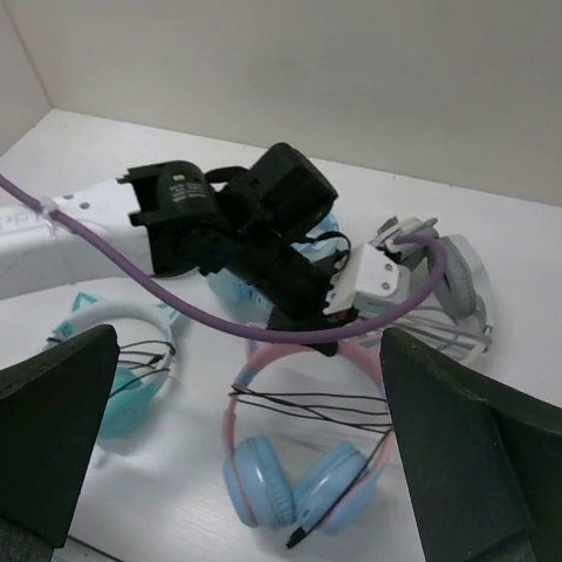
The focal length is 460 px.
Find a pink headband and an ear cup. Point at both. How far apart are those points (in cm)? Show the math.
Pink headband: at (360, 356), depth ≈ 50.3 cm
Ear cup: at (258, 465), depth ≈ 41.5 cm
Offset in the image plane ≈ 13.9 cm
Depth offset = 50.3 - 41.5 = 8.8 cm
Straight-line distance = √(offset in the image plane² + depth offset²) = √(13.9² + 8.8²) = 16.5 cm
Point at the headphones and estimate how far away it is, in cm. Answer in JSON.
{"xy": [130, 397], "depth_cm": 53.4}
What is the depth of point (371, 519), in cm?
49.6
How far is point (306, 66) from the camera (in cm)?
72.5
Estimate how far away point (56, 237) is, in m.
0.306
